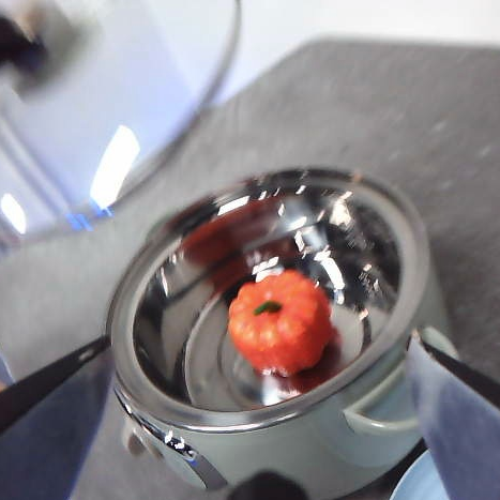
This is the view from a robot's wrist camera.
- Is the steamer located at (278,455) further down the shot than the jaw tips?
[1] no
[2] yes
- 2
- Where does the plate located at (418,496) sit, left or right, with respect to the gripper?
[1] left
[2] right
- 2
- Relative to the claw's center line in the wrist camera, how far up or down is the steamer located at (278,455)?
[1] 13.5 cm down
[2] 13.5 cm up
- 1
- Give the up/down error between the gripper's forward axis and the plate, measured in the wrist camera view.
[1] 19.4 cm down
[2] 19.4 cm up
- 1
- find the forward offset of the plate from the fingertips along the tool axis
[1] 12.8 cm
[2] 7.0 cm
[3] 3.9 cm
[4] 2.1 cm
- 1
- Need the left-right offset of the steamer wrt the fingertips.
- 1.1 cm right
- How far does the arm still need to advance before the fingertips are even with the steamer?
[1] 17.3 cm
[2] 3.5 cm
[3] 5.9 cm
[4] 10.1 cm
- 4
